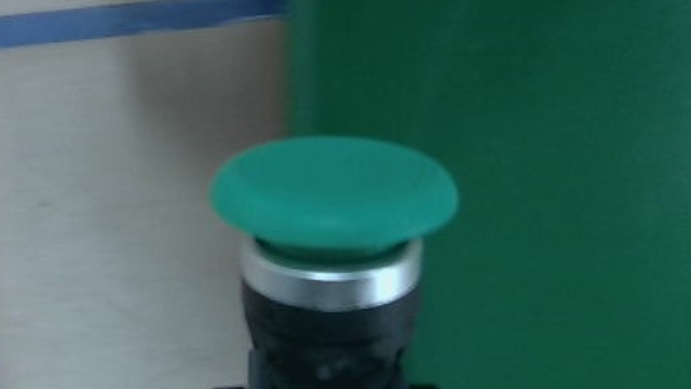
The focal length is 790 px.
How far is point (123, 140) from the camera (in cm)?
26.6
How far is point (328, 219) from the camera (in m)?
0.133
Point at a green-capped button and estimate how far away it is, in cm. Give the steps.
Location: (307, 195)
Endpoints: (212, 197), (456, 197)
Apparent size = 456 - 212 = 244 px
Real size ≈ 4.5 cm
Depth = focal length * real size / apparent size = 790 * 4.5 / 244 = 14.6 cm
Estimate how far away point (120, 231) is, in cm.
27.4
